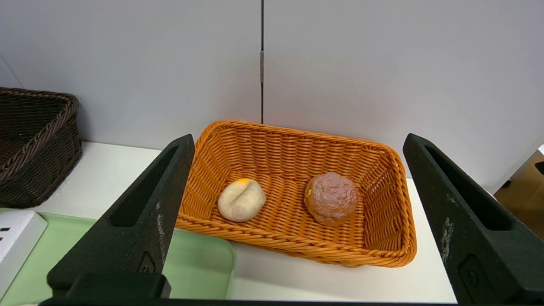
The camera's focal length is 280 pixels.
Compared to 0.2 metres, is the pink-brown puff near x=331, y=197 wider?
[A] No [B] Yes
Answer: A
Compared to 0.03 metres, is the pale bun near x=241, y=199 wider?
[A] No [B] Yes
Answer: B
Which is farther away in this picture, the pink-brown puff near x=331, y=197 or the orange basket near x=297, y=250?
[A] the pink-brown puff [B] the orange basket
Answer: A
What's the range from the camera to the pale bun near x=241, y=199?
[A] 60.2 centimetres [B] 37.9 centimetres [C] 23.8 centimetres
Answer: B
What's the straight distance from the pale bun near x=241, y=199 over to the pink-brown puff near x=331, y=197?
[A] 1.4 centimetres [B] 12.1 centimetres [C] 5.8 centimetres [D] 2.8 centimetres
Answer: B
